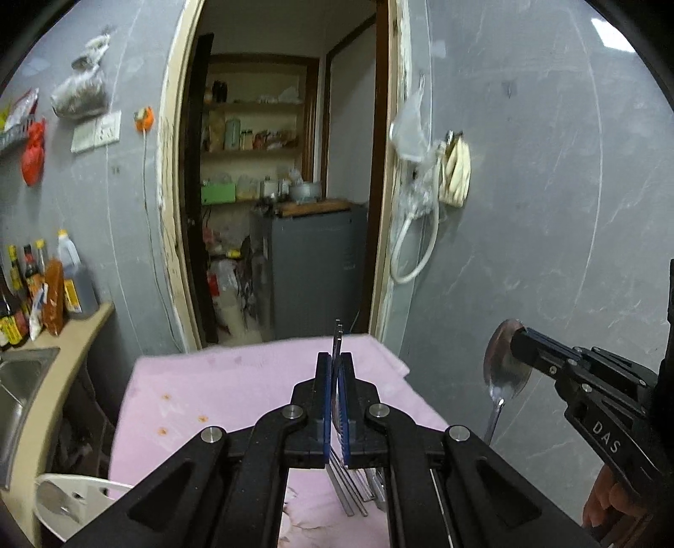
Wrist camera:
I'm wondering how far the point at (299,72) is from the open doorway @ (277,169).
Roughly 2.8 feet.

What distance is the open doorway @ (277,169) from the camera at?
Roughly 5.9 feet.

In the actual world, the point at (475,369) is how far from the cream wall fixture @ (457,173)?
Roughly 2.0 feet.

What's the spatial distance between the grey cabinet @ (315,261) and the point at (301,325)?
Roughly 1.1 feet.

